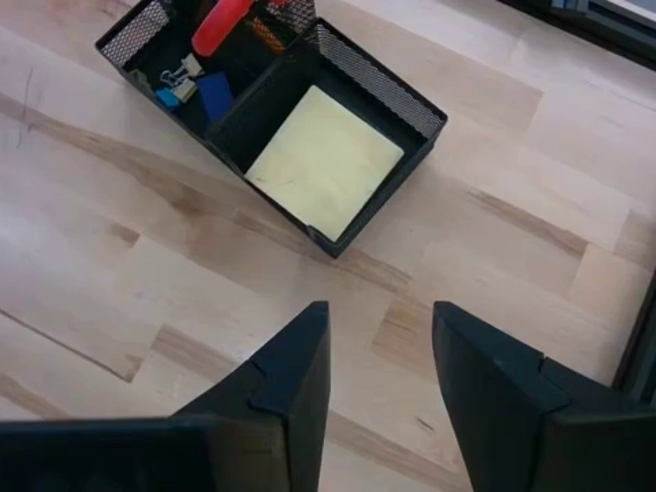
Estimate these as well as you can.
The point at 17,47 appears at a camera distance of 33.6 cm.
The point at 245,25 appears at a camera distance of 31.7 cm.
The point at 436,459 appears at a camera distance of 27.9 cm.
